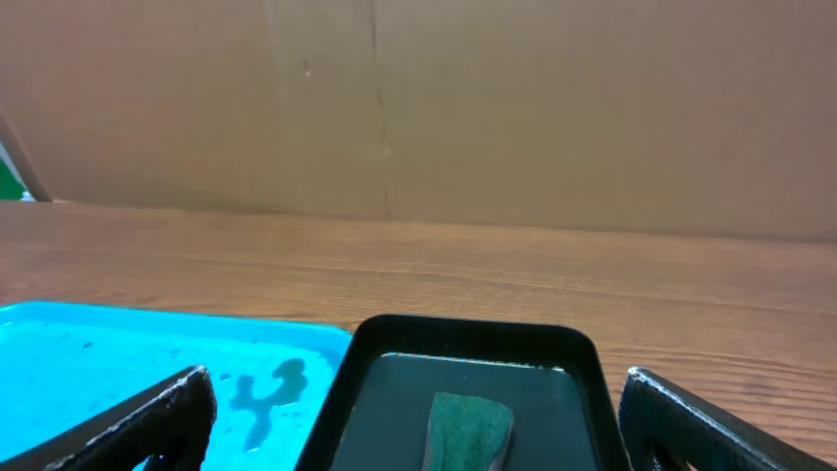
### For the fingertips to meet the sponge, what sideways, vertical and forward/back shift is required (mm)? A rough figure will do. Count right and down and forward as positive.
+34, +158, +127

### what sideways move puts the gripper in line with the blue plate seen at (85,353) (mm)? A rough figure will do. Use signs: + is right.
-308

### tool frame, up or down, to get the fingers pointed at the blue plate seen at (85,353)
down

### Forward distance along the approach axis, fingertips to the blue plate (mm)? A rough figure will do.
235

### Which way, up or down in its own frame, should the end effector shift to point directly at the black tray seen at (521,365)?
down

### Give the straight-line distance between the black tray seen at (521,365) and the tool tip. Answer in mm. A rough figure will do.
283

